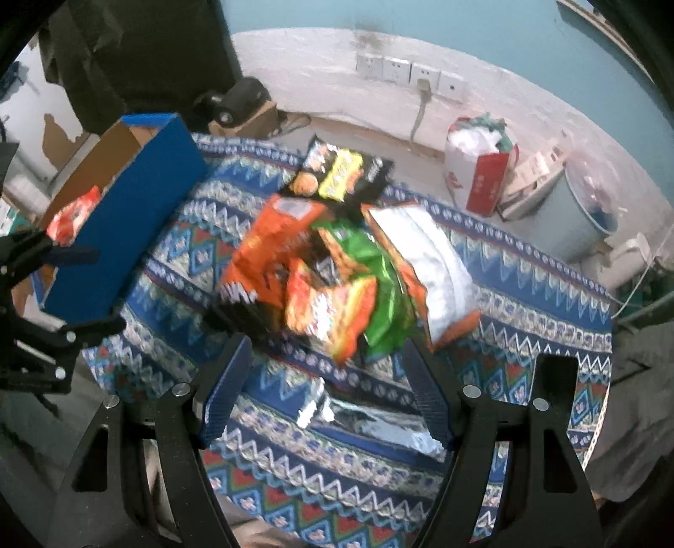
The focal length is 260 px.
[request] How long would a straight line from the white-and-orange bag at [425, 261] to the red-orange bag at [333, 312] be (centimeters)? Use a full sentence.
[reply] The vector from the white-and-orange bag at [425, 261] to the red-orange bag at [333, 312] has a length of 9.0 centimeters.
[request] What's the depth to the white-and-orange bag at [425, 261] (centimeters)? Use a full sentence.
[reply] Relative to the camera, the white-and-orange bag at [425, 261] sits at a depth of 21.3 centimeters.
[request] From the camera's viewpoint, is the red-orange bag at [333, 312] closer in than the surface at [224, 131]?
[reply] Yes
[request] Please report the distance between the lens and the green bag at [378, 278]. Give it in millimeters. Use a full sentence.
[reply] Relative to the camera, the green bag at [378, 278] sits at a depth of 210 millimeters.
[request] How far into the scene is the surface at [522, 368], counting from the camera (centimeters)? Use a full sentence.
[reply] The surface at [522, 368] lies at roughly 21.3 centimeters from the camera.
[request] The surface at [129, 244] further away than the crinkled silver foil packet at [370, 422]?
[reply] Yes
